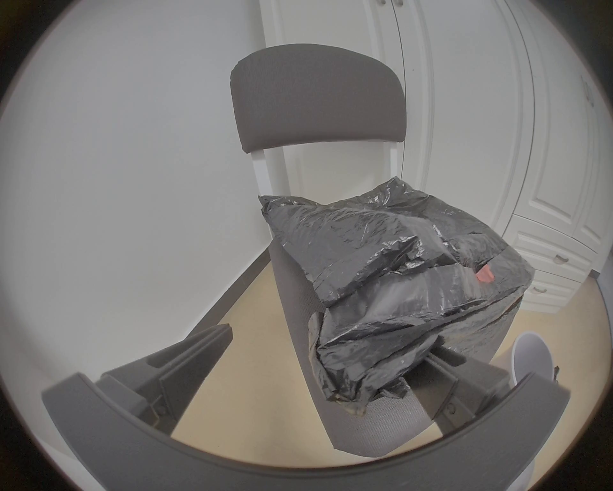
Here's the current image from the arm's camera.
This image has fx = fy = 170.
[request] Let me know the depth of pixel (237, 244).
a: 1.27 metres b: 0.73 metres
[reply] b
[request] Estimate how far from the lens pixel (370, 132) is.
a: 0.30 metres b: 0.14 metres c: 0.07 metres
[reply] a
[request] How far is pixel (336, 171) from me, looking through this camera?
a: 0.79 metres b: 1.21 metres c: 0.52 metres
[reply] c
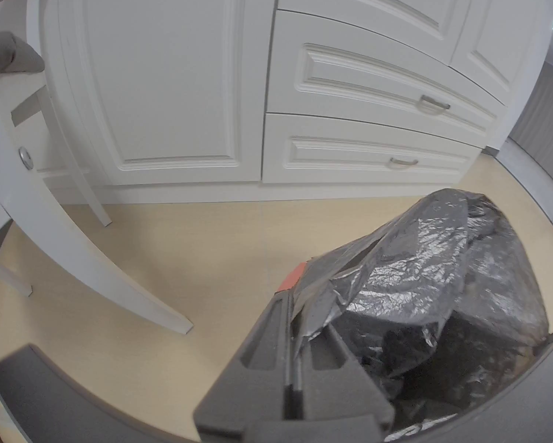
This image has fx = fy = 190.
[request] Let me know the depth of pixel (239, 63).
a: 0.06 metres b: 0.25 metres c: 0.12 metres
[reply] b
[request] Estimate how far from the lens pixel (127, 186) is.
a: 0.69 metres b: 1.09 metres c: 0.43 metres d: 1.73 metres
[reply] c
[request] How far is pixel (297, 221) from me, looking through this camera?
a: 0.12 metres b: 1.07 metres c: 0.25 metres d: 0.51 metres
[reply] d
